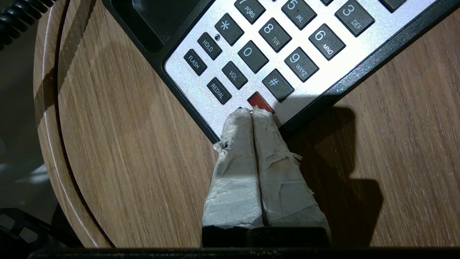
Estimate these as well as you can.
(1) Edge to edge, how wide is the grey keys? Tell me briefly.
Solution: Side to side, the width of the grey keys is about 0.010 m.
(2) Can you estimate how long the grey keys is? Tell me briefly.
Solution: In real life, the grey keys is about 0.015 m long.
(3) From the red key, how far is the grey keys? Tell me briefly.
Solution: A string stretched from the red key to the grey keys would measure 0.035 m.
